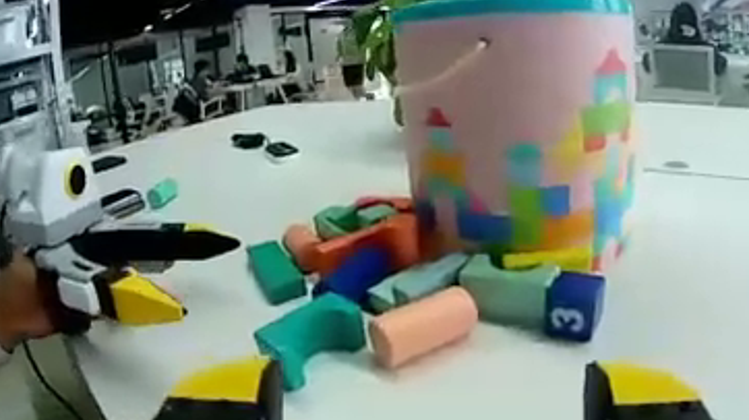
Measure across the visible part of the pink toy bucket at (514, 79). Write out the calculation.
True span ~ 16.7 cm
Edge pixels: (406, 132), (632, 132)
Apparent span = 632 - 406 = 226 px
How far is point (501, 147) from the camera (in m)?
0.274
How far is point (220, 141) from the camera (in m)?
1.035
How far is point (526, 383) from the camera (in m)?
0.205
